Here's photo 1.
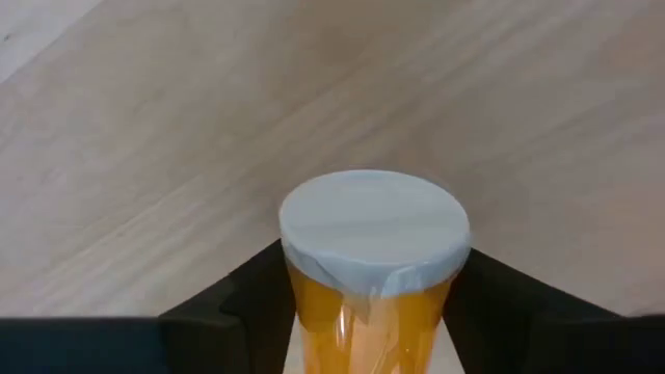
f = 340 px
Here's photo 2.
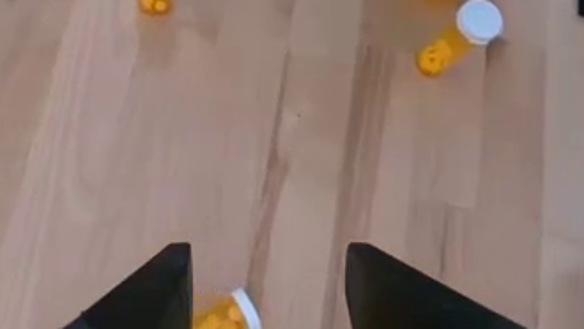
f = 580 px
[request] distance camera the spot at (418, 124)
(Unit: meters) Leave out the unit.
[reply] 0.392
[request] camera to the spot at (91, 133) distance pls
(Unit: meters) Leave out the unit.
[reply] 0.330
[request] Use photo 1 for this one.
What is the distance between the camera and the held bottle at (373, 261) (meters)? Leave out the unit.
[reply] 0.069
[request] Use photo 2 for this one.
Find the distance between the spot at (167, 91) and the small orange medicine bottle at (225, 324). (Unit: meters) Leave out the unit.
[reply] 0.145
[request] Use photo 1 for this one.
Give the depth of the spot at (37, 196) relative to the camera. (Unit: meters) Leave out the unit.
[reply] 0.100
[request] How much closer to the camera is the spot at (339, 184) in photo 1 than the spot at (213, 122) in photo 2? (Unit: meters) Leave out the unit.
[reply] 0.262
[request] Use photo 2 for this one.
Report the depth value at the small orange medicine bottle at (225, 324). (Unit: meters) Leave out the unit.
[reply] 0.306
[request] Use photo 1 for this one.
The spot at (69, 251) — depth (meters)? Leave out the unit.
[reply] 0.108
